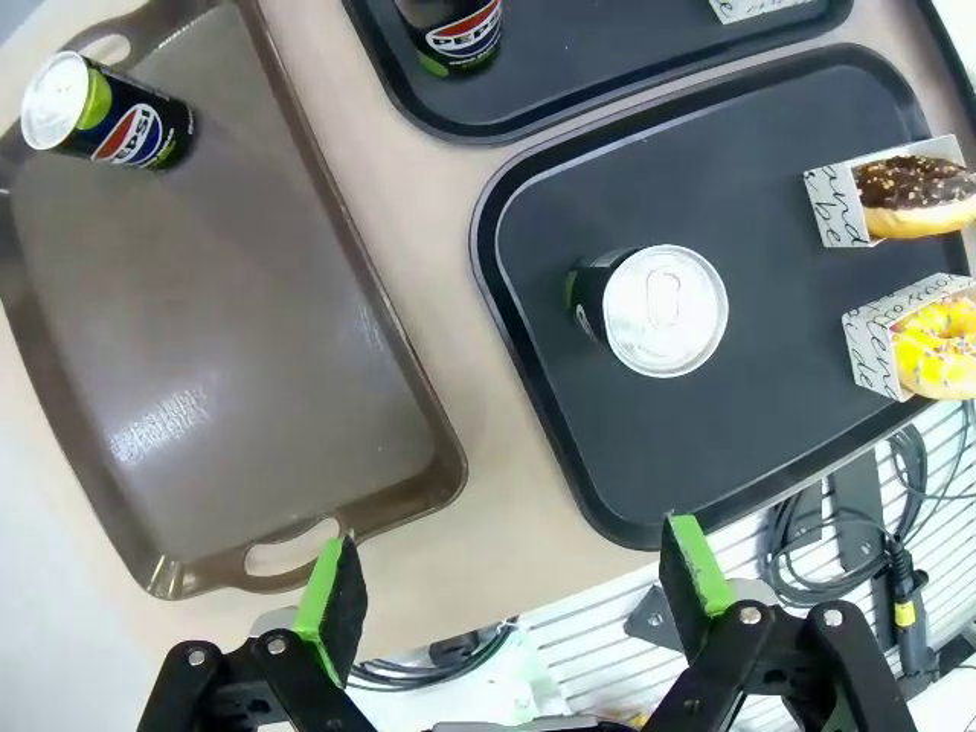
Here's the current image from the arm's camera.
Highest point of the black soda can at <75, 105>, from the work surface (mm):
125
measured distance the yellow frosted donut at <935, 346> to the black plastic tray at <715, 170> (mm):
178
